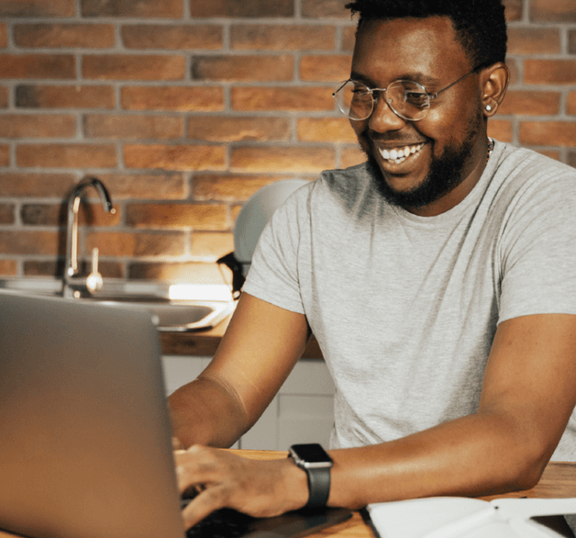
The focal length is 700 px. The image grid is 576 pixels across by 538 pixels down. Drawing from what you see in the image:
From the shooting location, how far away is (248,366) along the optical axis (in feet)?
3.79

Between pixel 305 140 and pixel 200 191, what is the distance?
14.6 inches

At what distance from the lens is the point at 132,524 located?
60 centimetres

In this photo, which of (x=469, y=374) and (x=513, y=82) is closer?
(x=469, y=374)

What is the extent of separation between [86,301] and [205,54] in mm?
1726

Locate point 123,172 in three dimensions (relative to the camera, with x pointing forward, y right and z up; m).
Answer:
(2.22, -0.53, 0.31)

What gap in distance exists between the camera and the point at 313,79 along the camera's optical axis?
7.08 feet

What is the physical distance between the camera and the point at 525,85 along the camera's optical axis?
214cm

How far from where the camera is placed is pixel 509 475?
0.81 m

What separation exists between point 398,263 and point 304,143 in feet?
3.45

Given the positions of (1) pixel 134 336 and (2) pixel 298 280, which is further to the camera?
(2) pixel 298 280

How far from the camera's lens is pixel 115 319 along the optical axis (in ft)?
1.85

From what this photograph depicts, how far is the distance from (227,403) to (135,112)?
54.2 inches

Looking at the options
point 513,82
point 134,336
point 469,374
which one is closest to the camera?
point 134,336

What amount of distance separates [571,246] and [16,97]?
1838 millimetres

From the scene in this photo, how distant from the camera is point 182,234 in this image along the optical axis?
2.23m

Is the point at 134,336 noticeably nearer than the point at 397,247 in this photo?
Yes

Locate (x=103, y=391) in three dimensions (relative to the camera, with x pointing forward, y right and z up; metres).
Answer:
(0.58, -0.16, -0.10)

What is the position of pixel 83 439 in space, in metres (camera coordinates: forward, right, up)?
(0.60, -0.18, -0.15)

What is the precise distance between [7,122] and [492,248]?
1.71 metres

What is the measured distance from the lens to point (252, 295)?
49.0 inches

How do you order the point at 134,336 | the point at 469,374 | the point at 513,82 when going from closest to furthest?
1. the point at 134,336
2. the point at 469,374
3. the point at 513,82

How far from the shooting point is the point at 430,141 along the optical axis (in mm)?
1179
